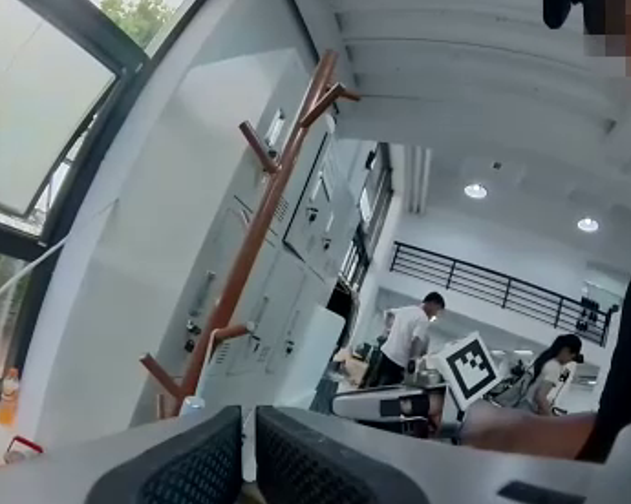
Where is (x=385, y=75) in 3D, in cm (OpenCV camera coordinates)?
(56.3, -131.5, 194.6)

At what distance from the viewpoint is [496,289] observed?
6319mm

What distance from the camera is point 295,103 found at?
2.448ft

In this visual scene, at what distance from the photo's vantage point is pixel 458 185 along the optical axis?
6.73 m

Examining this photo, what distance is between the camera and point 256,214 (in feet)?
1.46

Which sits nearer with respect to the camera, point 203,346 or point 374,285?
point 203,346

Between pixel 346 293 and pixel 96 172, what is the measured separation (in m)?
2.64

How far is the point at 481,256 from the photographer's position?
6.57 metres

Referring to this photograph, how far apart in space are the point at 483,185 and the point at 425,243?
1.95 metres

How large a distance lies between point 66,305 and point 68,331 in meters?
0.09

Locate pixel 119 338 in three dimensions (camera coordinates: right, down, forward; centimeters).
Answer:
(-46.8, 21.1, 53.8)

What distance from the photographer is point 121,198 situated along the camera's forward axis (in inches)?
28.00

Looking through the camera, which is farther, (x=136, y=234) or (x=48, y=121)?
(x=48, y=121)

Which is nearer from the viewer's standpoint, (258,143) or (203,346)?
(203,346)

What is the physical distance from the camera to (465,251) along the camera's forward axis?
22.012 feet

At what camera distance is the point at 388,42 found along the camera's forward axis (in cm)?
166.6

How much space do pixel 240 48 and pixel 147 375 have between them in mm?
1331

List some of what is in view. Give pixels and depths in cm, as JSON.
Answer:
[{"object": "stand", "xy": [255, 240], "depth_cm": 43.8}]
